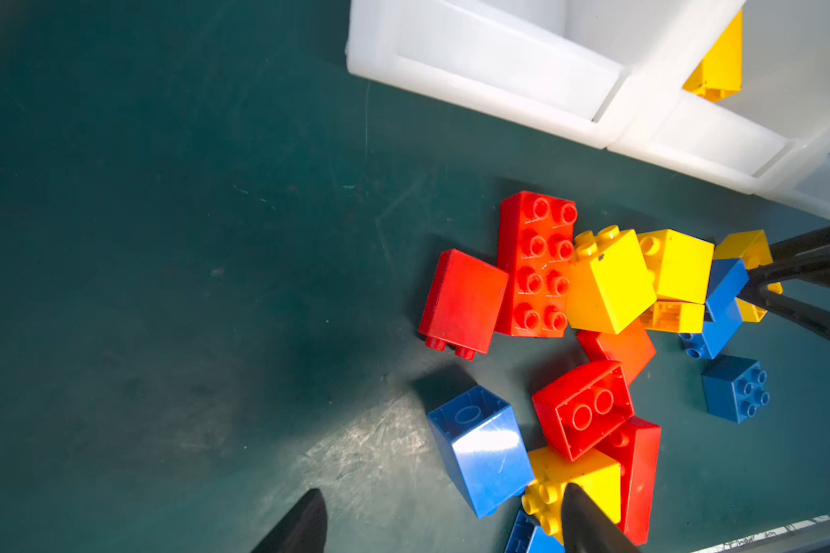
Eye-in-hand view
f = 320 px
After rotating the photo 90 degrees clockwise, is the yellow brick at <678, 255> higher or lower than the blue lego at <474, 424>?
Lower.
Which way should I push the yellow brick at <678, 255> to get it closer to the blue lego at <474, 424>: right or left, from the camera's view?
Left.
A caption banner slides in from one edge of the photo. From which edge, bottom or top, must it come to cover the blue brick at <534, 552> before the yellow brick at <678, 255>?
Bottom.
